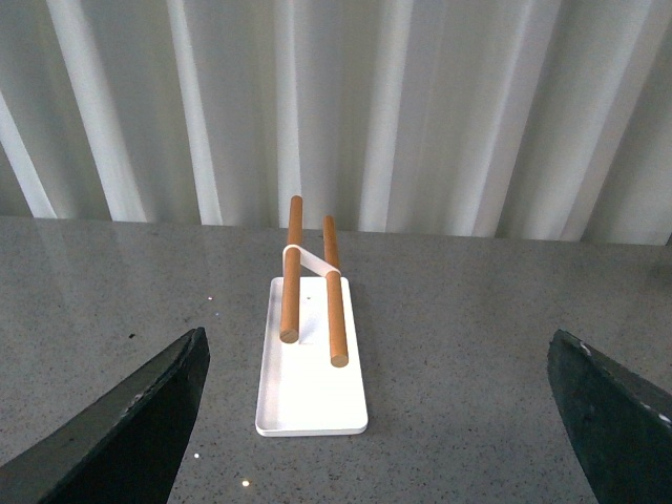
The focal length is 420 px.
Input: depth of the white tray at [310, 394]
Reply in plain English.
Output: Looking through the camera, the white tray at [310, 394] is about 42.3 centimeters away.
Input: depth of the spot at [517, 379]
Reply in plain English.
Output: Looking through the camera, the spot at [517, 379] is about 45.5 centimeters away.
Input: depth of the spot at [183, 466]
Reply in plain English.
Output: Looking through the camera, the spot at [183, 466] is about 35.3 centimeters away.
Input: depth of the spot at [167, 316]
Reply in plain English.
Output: Looking through the camera, the spot at [167, 316] is about 52.0 centimeters away.
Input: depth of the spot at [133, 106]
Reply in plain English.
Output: Looking through the camera, the spot at [133, 106] is about 63.6 centimeters away.
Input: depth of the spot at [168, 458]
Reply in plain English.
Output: Looking through the camera, the spot at [168, 458] is about 8.2 centimeters away.
